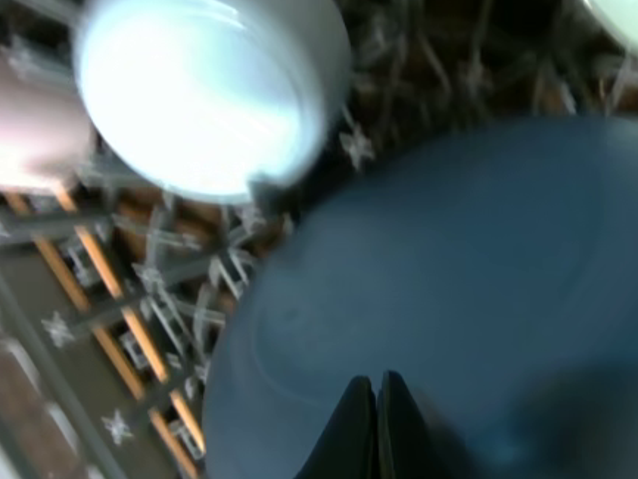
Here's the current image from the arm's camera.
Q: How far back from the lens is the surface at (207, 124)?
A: roughly 20.2 cm
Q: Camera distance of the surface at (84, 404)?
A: roughly 27.8 cm
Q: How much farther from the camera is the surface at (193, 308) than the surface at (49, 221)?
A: roughly 4.1 cm
